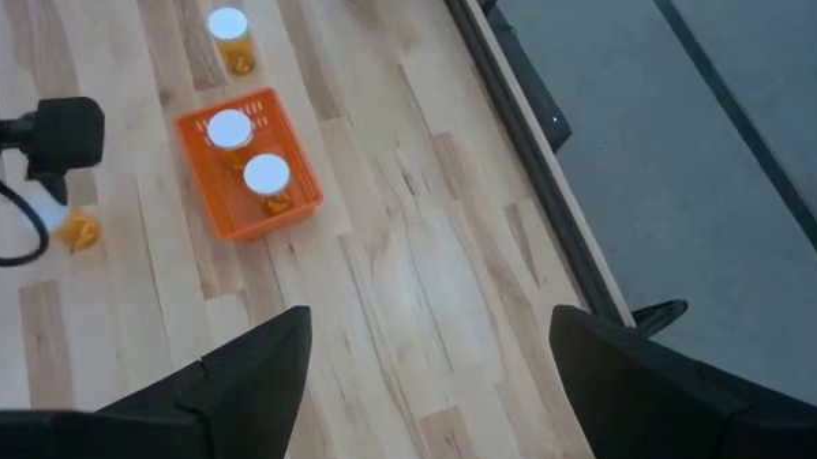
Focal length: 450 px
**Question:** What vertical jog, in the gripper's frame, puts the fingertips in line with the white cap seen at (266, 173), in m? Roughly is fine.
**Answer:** down: 0.03

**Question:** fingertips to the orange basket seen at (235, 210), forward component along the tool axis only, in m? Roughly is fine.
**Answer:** 0.39

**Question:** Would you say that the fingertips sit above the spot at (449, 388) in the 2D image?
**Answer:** yes

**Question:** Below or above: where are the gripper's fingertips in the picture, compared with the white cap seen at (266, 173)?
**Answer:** below

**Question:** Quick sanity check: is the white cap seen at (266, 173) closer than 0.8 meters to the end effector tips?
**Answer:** yes

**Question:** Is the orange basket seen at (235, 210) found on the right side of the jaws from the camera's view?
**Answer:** no

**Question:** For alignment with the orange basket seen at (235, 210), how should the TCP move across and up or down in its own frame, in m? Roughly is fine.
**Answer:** left: 0.19 / down: 0.08

